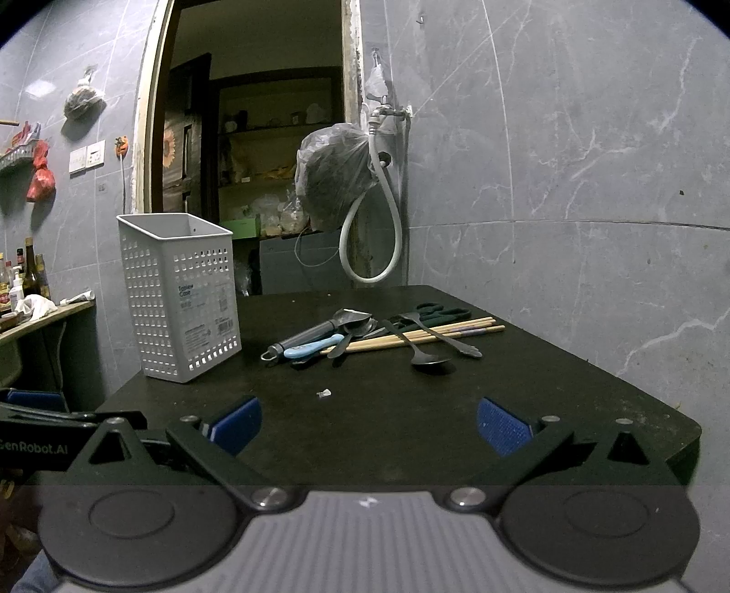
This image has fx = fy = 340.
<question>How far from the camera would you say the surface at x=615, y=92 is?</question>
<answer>Roughly 0.196 m</answer>
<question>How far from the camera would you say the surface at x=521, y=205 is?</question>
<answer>Roughly 0.400 m</answer>
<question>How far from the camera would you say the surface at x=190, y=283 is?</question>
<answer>Roughly 0.296 m</answer>
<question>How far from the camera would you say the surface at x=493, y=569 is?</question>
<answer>Roughly 0.035 m</answer>
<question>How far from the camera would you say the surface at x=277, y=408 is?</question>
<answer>Roughly 0.253 m</answer>
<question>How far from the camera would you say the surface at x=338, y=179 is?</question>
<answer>Roughly 0.815 m</answer>
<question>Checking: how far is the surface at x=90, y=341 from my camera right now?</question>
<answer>Roughly 0.915 m</answer>
